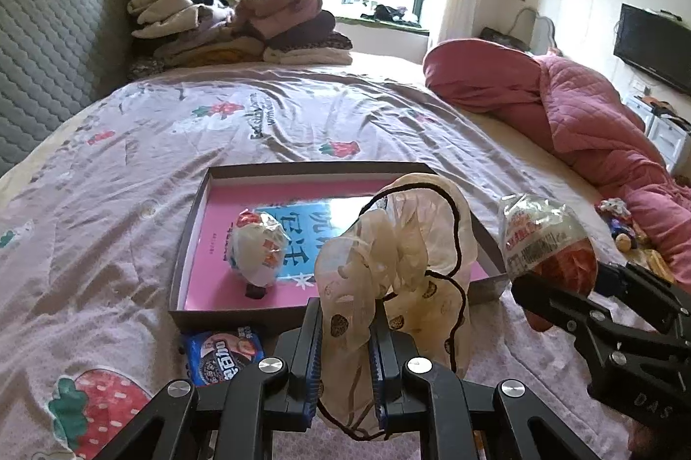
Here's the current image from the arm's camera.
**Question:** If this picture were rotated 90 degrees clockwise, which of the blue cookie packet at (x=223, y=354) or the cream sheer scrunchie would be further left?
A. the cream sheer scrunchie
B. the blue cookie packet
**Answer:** B. the blue cookie packet

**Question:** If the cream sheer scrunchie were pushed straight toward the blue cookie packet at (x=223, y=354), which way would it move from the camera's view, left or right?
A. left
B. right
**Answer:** A. left

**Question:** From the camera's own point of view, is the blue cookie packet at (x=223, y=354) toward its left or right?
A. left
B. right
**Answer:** A. left

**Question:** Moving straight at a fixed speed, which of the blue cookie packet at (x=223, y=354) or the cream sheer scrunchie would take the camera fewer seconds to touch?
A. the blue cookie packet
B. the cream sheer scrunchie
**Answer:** B. the cream sheer scrunchie

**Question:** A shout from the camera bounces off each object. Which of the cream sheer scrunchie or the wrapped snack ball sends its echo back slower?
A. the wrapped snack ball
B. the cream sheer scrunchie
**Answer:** A. the wrapped snack ball

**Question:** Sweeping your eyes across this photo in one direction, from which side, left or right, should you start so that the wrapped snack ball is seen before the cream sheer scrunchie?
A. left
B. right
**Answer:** A. left

